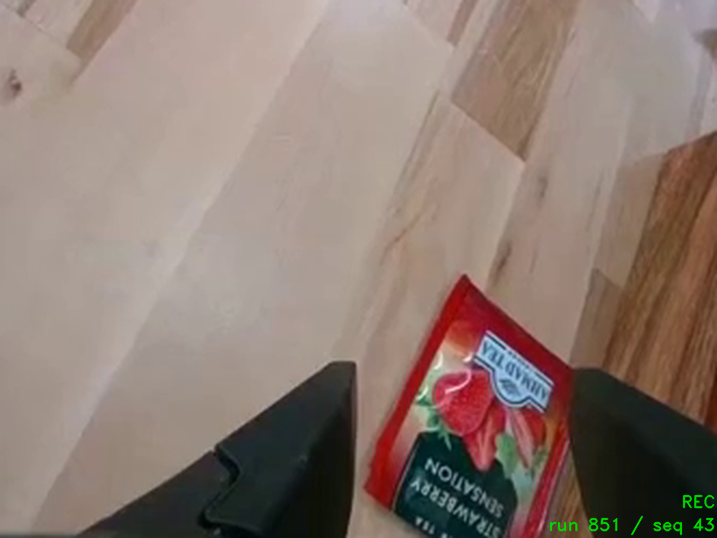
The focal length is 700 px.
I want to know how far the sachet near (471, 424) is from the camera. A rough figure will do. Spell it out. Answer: two hundred fifteen millimetres
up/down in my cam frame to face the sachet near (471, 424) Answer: down
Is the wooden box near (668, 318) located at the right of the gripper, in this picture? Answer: yes
